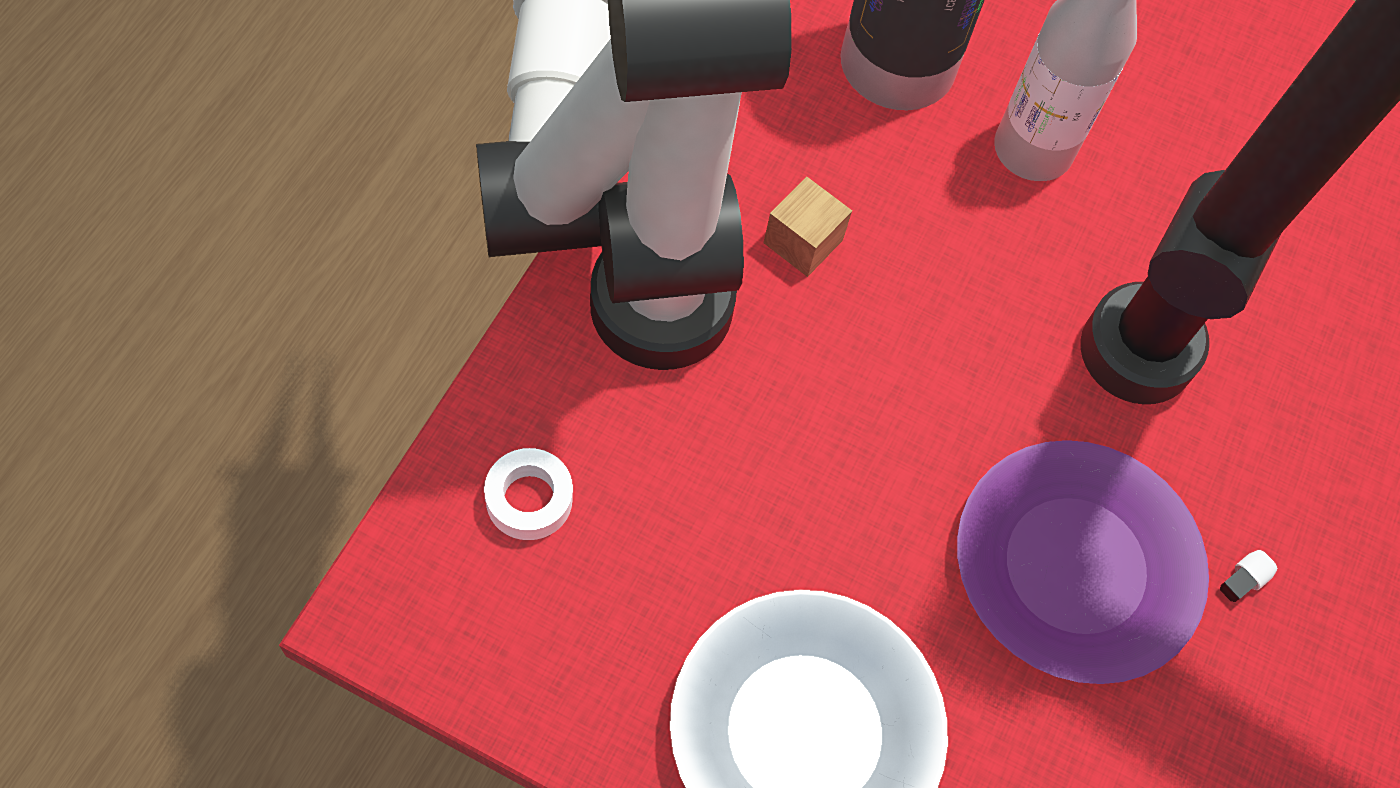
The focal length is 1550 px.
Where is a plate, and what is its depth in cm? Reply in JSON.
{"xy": [1083, 562], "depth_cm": 100.0}
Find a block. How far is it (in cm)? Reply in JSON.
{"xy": [807, 226], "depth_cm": 104.8}
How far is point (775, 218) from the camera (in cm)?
105.0
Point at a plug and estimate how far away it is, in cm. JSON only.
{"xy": [1249, 575], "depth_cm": 99.5}
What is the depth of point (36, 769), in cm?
157.6
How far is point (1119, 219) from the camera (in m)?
1.12
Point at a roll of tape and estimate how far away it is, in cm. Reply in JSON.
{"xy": [523, 468], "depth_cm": 98.6}
